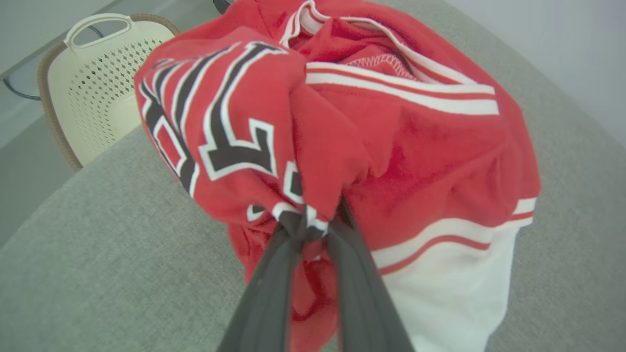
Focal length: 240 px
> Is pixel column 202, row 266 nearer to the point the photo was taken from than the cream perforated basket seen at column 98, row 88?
Yes.
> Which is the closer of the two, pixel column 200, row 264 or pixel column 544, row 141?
Pixel column 200, row 264.
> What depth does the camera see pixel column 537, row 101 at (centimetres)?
Pixel column 537, row 101 sits about 19.8 centimeters away.
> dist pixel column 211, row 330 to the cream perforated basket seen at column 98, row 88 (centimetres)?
About 55.9 centimeters.
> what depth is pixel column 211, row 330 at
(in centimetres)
Its depth is about 11.8 centimeters.
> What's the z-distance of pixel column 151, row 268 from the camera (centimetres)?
Approximately 12.4 centimeters.
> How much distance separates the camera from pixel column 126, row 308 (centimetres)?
11.9 centimeters from the camera.
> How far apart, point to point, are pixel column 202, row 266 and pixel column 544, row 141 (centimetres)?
That's roughly 26.5 centimeters.
